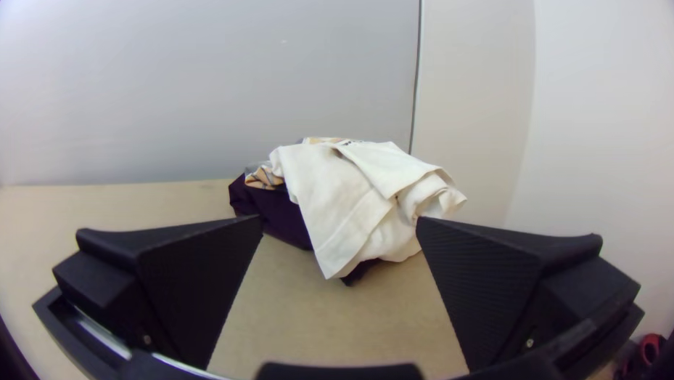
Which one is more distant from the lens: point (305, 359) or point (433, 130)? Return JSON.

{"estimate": "point (433, 130)"}

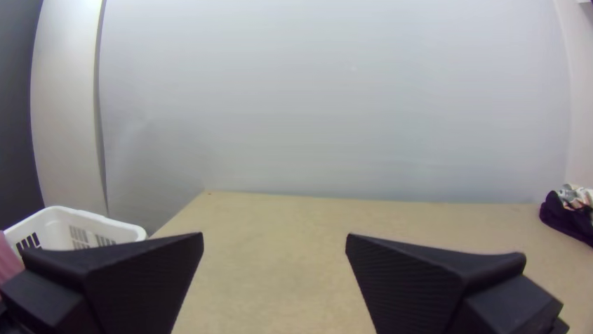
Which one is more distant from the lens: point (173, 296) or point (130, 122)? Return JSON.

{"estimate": "point (130, 122)"}

